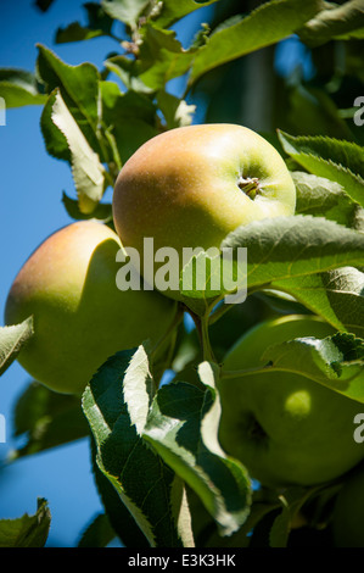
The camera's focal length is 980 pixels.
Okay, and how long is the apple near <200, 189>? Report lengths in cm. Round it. 7
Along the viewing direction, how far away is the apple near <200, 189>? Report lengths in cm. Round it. 39
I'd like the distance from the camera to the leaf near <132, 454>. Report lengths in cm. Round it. 38
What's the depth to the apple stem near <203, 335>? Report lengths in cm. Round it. 41
